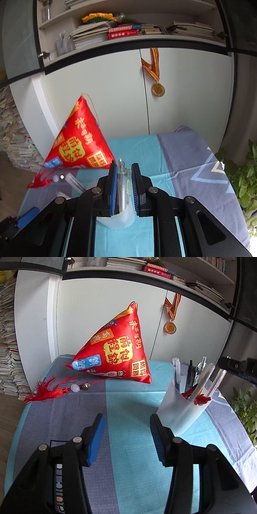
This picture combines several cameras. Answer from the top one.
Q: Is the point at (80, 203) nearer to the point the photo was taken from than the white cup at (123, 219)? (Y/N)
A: Y
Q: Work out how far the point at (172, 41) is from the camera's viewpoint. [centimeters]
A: It's 43.1 centimeters away.
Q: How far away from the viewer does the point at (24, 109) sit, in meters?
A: About 0.525 meters.
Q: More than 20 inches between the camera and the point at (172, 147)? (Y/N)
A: N
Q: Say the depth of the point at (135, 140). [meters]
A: Depth: 0.412 meters.
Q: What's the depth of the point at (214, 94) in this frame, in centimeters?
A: Approximately 52.6 centimeters.
